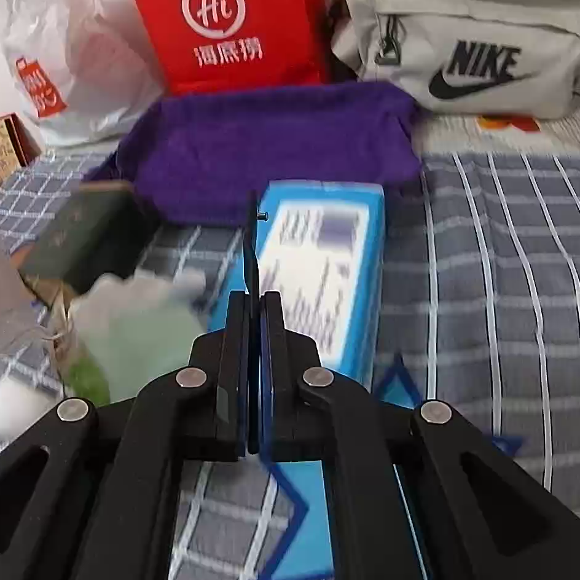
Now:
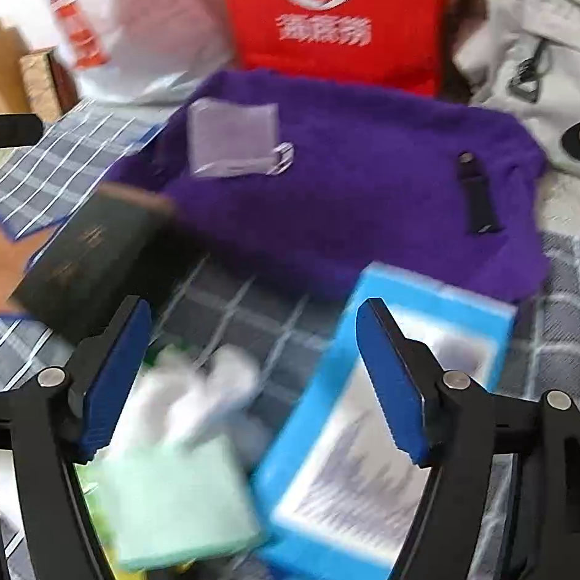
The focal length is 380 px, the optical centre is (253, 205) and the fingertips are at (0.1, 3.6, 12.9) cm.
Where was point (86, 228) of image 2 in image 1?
[71, 212]
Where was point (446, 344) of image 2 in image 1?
[327, 214]
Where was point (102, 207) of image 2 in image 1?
[80, 197]
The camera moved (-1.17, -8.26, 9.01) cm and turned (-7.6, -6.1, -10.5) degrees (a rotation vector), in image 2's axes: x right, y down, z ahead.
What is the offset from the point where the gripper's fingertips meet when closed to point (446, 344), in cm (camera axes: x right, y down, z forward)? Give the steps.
Same point in image 1: (327, 214)
Lens distortion: too large to triangulate
Depth by eye ≈ 15.6 cm
Right of the camera ≈ 9.2 cm
Down from the camera ≈ 6.7 cm
Offset = (right, down, depth) − fingertips = (9.2, 6.7, 15.6) − (0.1, 3.6, 12.9) = (9.1, 3.1, 2.7) cm
Between the fingers? no
